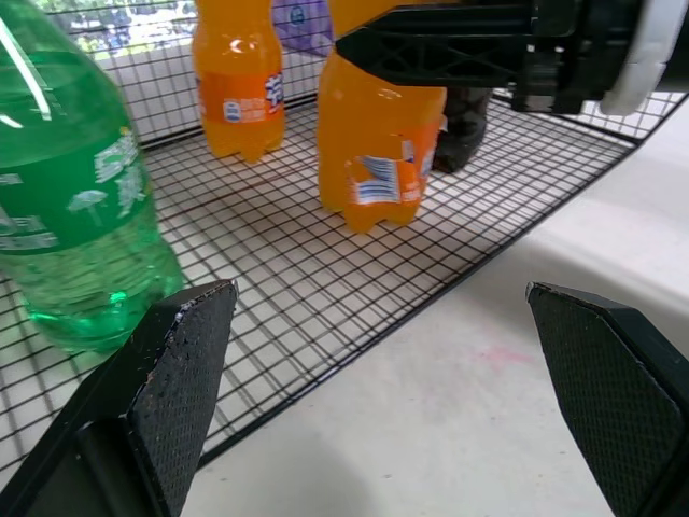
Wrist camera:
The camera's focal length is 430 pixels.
Question: I need the actual distance from pixel column 146, row 341 to the bottle near column 377, row 140, not the on-screen one. Use a full sentence.
Answer: Measured in 3D, the distance from pixel column 146, row 341 to the bottle near column 377, row 140 is 0.167 meters.

Question: how far apart pixel column 97, row 149 and pixel column 227, row 313
Use a full sentence.
Answer: Taking depth into account, pixel column 97, row 149 and pixel column 227, row 313 are 0.083 meters apart.

Question: What depth would a depth sensor at the camera report for the bottle near column 377, row 140? Use a full sentence.
Answer: Along the camera's viewing axis, the bottle near column 377, row 140 is 0.211 meters out.

